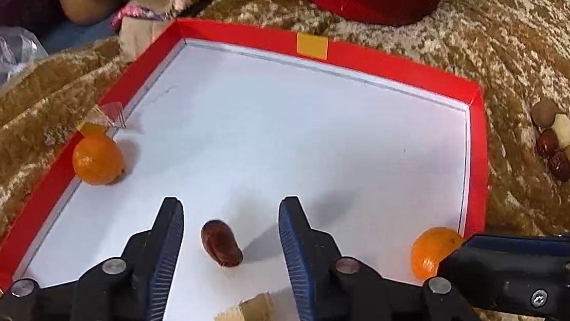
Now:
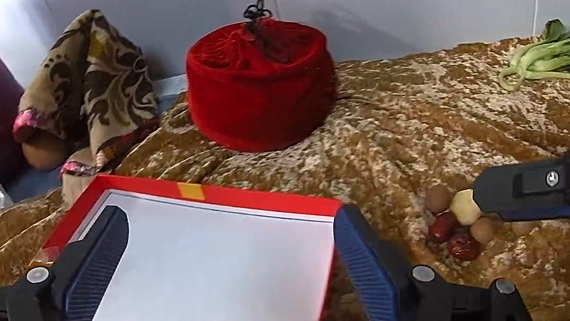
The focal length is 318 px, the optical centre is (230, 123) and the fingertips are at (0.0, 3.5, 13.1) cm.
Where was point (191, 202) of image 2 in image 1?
[303, 60]
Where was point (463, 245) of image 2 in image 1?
[562, 164]
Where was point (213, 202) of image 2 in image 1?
[334, 62]
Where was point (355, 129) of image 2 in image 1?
[470, 26]
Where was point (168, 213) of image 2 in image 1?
[270, 70]
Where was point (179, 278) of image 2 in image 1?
[299, 147]
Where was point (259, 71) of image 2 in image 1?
out of view
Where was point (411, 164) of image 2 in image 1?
[517, 76]
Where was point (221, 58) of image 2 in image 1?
out of view
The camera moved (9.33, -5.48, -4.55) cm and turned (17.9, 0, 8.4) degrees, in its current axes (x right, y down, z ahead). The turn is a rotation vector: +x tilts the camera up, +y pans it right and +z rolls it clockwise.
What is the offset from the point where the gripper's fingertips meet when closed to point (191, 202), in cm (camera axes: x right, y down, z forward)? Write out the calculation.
In image 1: (303, 60)
Lens distortion: small
Corrected for the turn = (303, 60) rotated by (-17.9, 0, -8.4) degrees = (299, 150)
Parallax in x = 299 - 191 = 108 px
Pixels from centre = 299 - 230 = 69 px
Depth = (focal length * move right - pixels from centre * move ahead) / parallax = (318 * 9.33 - 69 * (-4.55)) / 108 = (2966.94 - (-313.95)) / 108 = 3280.89 / 108 = 30.4 cm
Right of the camera ≈ -3.9 cm
Down from the camera ≈ 7.7 cm
Offset = (right, down, depth) - fingertips = (-3.9, 7.7, 30.4) - (0.0, 3.5, 13.1) = (-3.9, 4.2, 17.3) cm
Would the fingertips close on that exact spot? no
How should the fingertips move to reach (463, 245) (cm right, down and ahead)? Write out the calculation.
In image 1: (562, 164)
Lens distortion: too large to triangulate
Depth by eye ≈ 17.7 cm
Right of the camera ≈ 17.3 cm
Down from the camera ≈ 9.1 cm
Offset = (right, down, depth) - fingertips = (17.3, 9.1, 17.7) - (0.0, 3.5, 13.1) = (17.3, 5.6, 4.6) cm
Would the fingertips close on that exact spot? no
